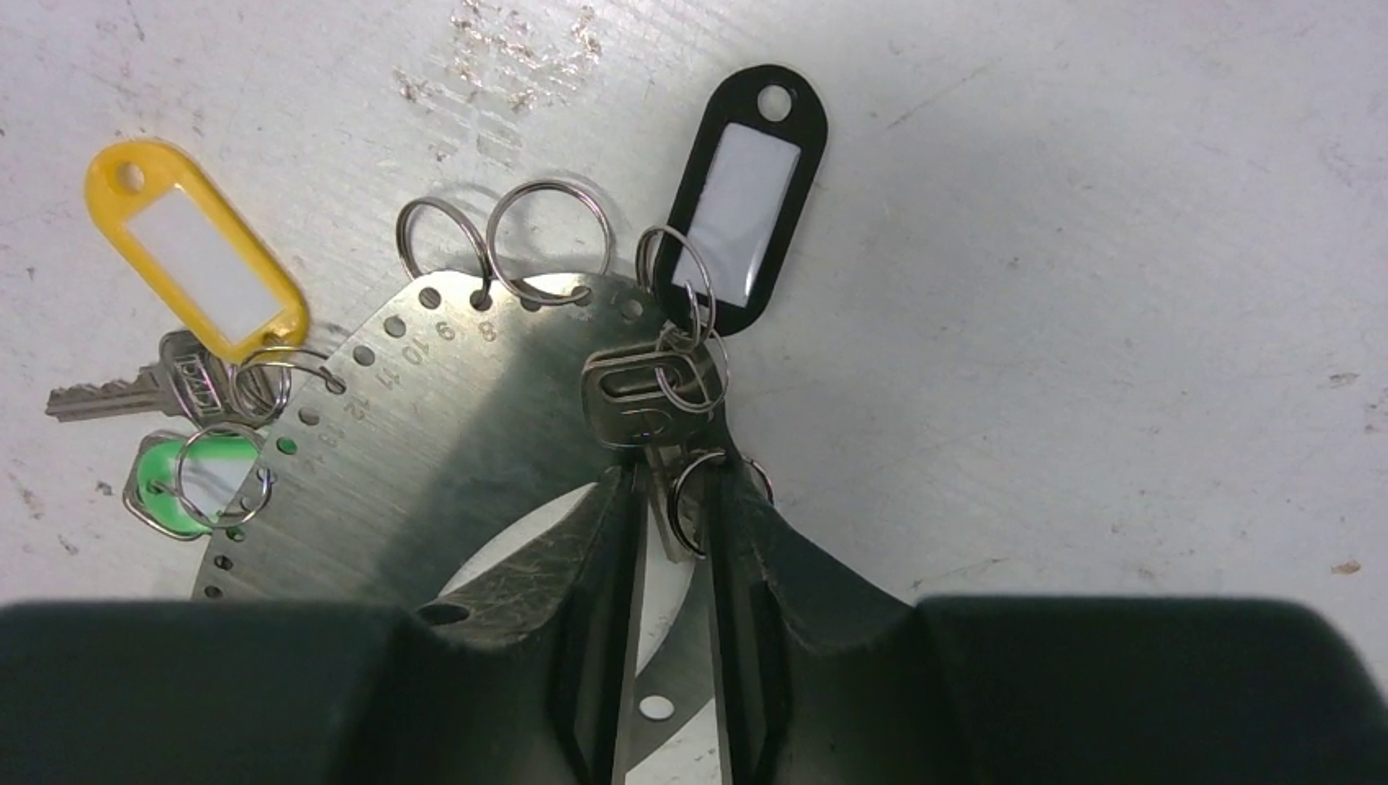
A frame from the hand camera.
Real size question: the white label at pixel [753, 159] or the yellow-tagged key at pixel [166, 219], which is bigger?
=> yellow-tagged key
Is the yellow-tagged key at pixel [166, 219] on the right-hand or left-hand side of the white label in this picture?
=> left
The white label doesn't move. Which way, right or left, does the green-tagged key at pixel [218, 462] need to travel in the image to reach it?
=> right
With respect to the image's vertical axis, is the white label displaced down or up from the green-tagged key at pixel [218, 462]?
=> up
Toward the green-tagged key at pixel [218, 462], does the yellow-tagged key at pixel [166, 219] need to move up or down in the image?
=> down
